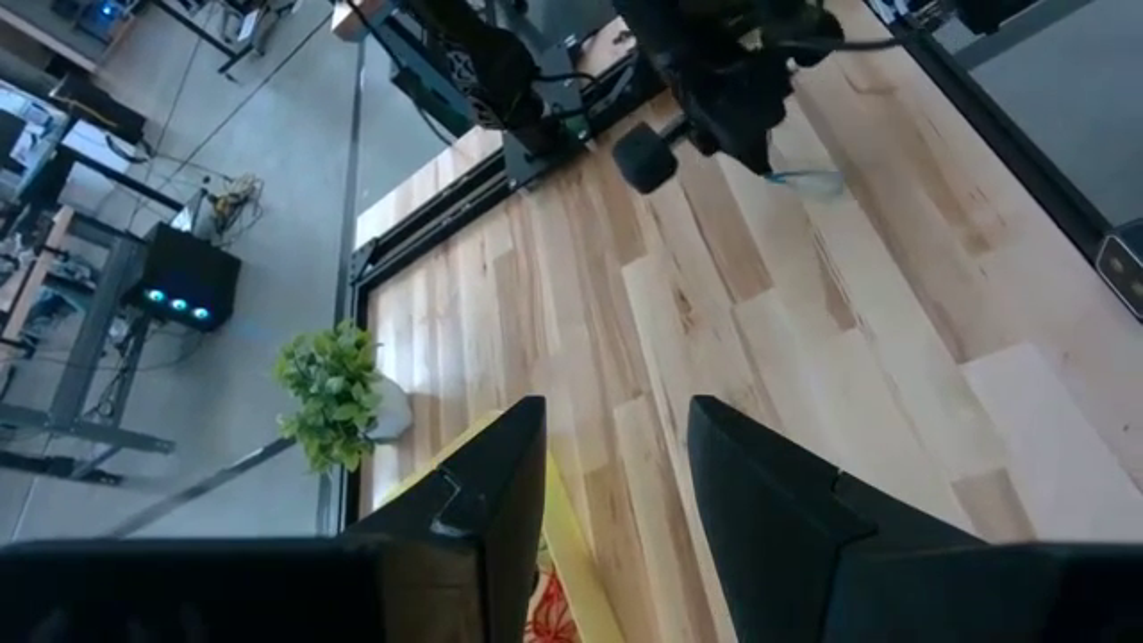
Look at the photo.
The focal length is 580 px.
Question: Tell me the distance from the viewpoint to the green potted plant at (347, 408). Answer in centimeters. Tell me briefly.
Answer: 60.5cm, roughly.

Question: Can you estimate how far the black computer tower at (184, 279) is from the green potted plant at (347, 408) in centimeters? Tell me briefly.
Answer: About 341.1cm.

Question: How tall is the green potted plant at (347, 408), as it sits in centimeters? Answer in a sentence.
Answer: I'd say 14.9cm.

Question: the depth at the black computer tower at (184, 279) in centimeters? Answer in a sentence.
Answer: I'd say 332.5cm.

